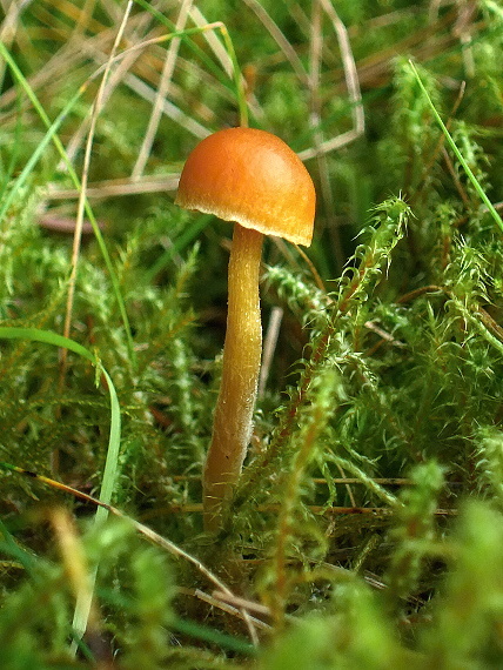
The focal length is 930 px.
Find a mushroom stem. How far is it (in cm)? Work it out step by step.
Location: (235, 376)
Edge pixels: (216, 529), (252, 230)
Size in pixels = sqrt((252 - 216)^2 + (529 - 230)^2) = 301 px
Actual size ≈ 3.7 cm
Depth = focal length * actual size / size in pixels = 930 * 3.7 / 301 = 11.4 cm
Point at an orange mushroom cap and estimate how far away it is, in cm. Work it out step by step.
Location: (250, 183)
Edge pixels: (188, 156), (314, 212)
Size in pixels = sqrt((314 - 188)^2 + (212 - 156)^2) = 138 px
Actual size ≈ 1.5 cm
Depth = focal length * actual size / size in pixels = 930 * 1.5 / 138 = 10.1 cm
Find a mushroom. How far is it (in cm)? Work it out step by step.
Location: (256, 213)
Edge pixels: (214, 530), (253, 128)
Size in pixels = sqrt((253 - 214)^2 + (530 - 128)^2) = 404 px
Actual size ≈ 4.5 cm
Depth = focal length * actual size / size in pixels = 930 * 4.5 / 404 = 10.4 cm
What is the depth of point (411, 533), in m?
0.085
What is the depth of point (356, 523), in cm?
11.1
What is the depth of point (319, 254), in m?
0.151
